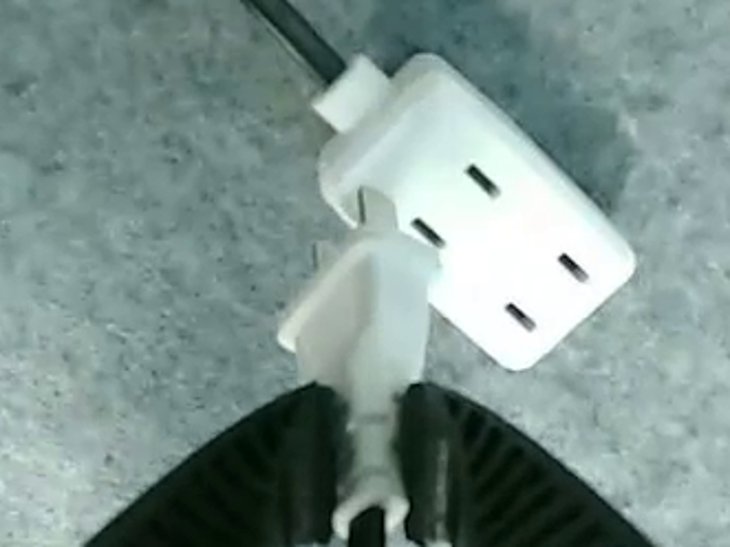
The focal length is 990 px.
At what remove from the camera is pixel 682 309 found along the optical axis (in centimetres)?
18.2

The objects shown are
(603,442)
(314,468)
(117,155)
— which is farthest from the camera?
(603,442)

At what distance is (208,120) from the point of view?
172 mm

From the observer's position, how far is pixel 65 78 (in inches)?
6.72

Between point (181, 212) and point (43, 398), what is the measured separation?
52mm

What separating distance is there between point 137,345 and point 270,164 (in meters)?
0.047

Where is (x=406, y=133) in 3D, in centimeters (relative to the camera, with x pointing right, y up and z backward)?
(0.6, 2.1, -15.0)

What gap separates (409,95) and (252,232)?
0.047 meters

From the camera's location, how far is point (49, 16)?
0.166 metres

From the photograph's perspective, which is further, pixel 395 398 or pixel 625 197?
pixel 625 197

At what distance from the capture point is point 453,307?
0.536 feet

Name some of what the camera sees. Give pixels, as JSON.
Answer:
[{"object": "white two-prong plug", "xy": [360, 309]}]

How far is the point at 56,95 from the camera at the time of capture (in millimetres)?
172

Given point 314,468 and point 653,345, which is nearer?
point 314,468

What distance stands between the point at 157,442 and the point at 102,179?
58 millimetres

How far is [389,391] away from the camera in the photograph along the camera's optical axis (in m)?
0.126

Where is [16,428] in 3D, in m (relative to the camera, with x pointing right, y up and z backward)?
(-0.069, -0.031, -0.209)

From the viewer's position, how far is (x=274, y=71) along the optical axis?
6.59 inches
